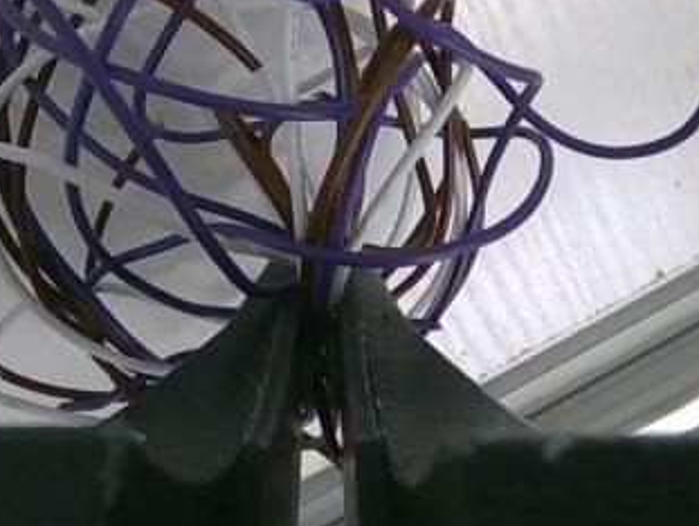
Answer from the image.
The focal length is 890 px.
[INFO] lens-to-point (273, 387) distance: 9.0 centimetres
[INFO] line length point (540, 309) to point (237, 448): 14.8 centimetres
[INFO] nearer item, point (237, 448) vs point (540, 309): point (237, 448)
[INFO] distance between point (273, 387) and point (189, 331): 9.4 centimetres
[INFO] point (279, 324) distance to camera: 10.9 centimetres
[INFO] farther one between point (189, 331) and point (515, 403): point (515, 403)
